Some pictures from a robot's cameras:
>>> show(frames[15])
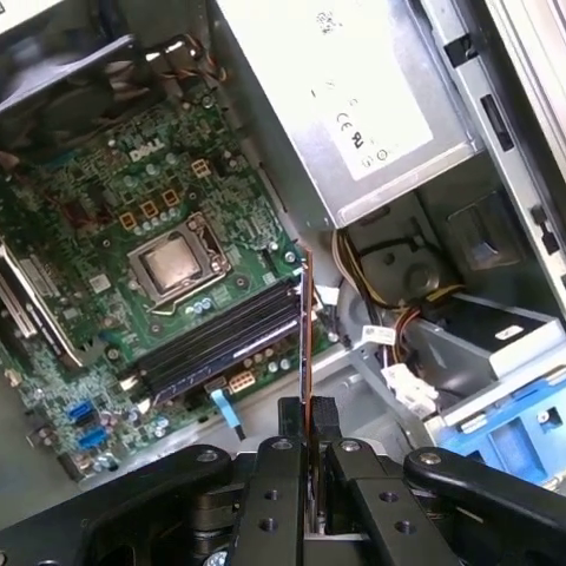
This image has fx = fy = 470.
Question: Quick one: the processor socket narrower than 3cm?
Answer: no

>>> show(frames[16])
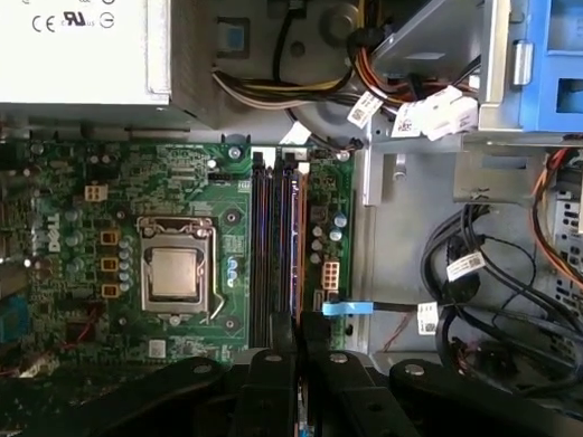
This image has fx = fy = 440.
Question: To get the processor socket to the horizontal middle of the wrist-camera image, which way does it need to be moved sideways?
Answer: right

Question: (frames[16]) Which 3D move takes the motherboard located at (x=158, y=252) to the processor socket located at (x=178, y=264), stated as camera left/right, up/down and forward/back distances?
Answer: 1.3cm to the right, then 0.8cm down, then 0.1cm forward

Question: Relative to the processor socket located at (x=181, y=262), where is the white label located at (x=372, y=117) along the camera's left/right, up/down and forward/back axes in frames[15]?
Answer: 11.5cm to the right, then 6.0cm up, then 13.8cm back

